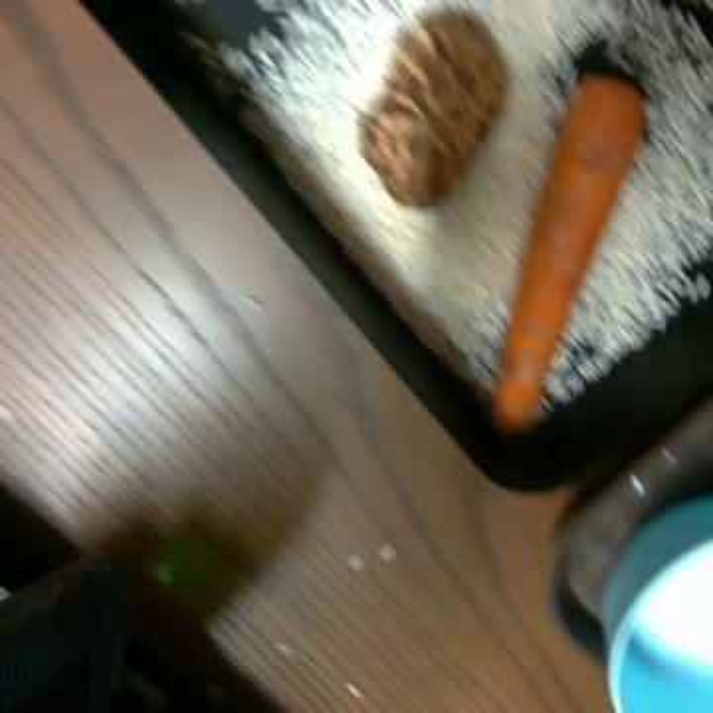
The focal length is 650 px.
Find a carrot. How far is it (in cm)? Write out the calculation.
Position in the image: (601, 129)
Opposite edges: (493, 414), (621, 79)
Size in the image = sqrt((621 - 493)**2 + (414 - 79)**2) = 359 px
True size ~ 12.7 cm
Distance from the camera = focal length * true size / size in the image = 650 * 12.7 / 359 = 23.0 cm
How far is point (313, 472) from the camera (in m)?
0.269
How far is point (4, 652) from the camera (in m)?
0.068
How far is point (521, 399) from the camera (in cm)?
24.7
